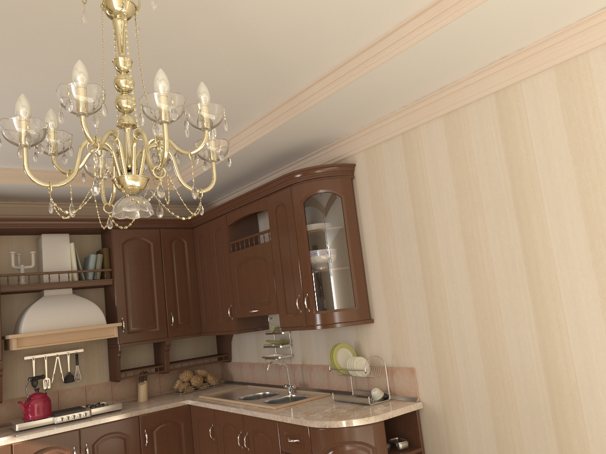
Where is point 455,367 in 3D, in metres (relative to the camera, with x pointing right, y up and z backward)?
(0.81, -0.75, -2.79)

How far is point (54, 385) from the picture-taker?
404cm

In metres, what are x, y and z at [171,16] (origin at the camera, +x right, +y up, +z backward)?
(-0.51, 0.81, -2.02)

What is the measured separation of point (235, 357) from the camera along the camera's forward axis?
466 centimetres

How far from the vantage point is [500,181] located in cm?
257

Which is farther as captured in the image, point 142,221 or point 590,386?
point 142,221

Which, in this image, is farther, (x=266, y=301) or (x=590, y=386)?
(x=266, y=301)

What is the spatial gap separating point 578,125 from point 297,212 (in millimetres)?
1703

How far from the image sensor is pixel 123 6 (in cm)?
133

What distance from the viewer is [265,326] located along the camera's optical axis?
166 inches

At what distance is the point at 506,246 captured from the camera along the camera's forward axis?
255 centimetres

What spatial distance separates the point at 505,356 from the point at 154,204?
130 inches

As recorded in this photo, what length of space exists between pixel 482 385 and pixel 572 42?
1672 mm

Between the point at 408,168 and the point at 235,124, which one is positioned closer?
the point at 408,168

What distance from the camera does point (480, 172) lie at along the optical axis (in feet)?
8.73

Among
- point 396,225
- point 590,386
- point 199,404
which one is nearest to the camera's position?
point 590,386

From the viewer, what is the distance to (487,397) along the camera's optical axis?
8.64ft

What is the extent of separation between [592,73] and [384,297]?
64.2 inches

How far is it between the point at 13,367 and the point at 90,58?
2.71m

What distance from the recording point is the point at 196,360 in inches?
178

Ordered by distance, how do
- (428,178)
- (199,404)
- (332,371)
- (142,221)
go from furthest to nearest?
(142,221) → (199,404) → (332,371) → (428,178)

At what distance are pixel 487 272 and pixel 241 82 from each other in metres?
1.57

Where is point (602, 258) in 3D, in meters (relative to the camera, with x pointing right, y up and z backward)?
(1.25, -0.13, -2.20)
